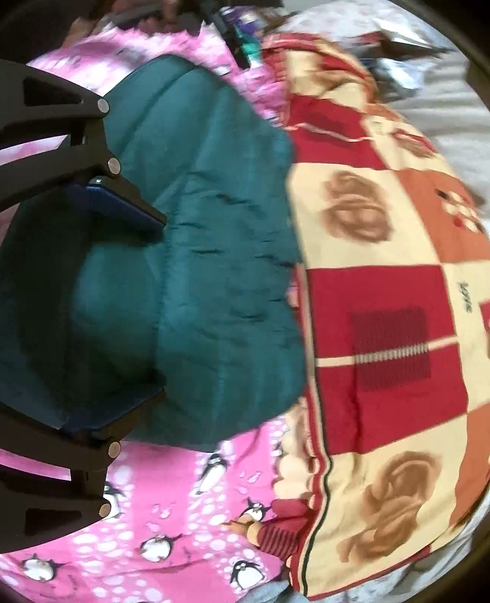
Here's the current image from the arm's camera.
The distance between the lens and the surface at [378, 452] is 21.5 centimeters.
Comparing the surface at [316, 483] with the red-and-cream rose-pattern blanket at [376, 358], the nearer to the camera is the surface at [316, 483].
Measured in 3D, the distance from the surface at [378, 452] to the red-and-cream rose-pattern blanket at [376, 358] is 13.7 centimeters.
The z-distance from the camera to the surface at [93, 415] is 7.1 centimeters.
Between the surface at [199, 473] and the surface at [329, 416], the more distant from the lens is the surface at [329, 416].
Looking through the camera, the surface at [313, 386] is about 28.4 centimeters away.
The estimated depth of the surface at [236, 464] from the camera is 24.0 centimeters.
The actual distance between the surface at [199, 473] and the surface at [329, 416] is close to 18.0 centimeters.
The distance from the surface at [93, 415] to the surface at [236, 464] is 24.1 centimeters.
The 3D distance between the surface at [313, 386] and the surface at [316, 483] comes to 14.0 centimeters.
